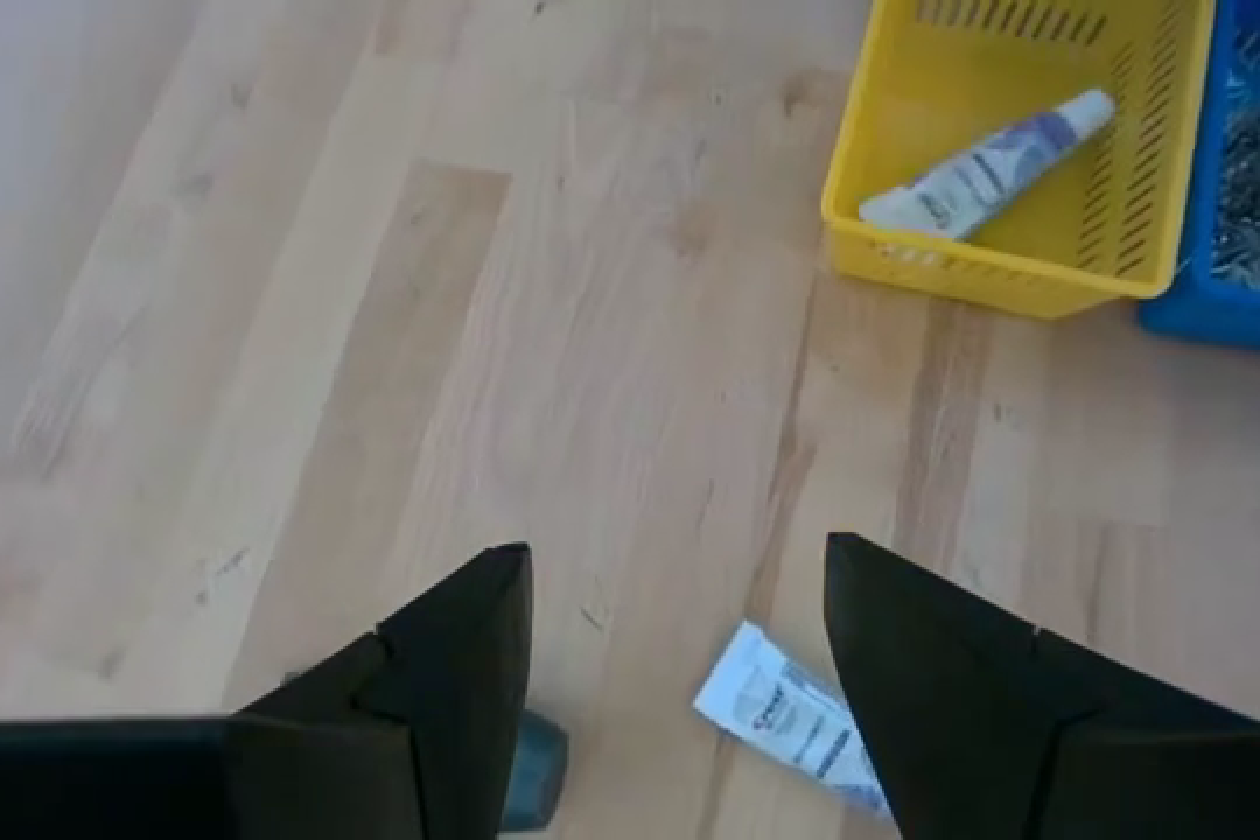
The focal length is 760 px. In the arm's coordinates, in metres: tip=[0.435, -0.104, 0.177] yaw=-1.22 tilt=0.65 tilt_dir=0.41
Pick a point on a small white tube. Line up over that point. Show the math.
Small white tube: at (789, 717)
Going straight down, the gripper lands at: (655, 624)
Error right in the picture ≈ 0.045 m
Error up in the picture ≈ -0.032 m
Picture right, in the arm's axes = (cos(yaw), sin(yaw)) = (cos(-1.22), sin(-1.22)) = (0.344, -0.939)
Picture up, in the arm's axes = (-sin(yaw), cos(yaw)) = (0.939, 0.344)
Move = error right * picture right + error up * picture up = 0.045 * (0.344, -0.939) + (-0.032) * (0.939, 0.344) = (-0.015, -0.053) m
Goal = tip + move = (0.435, -0.104) + (-0.015, -0.053) = (0.420, -0.157) m
Distance to move = sqrt((-0.015)^2 + (-0.053)^2) = 0.055 m
Lined up before the move (within 0.02 m)? 0.055 >= 0.02, so no
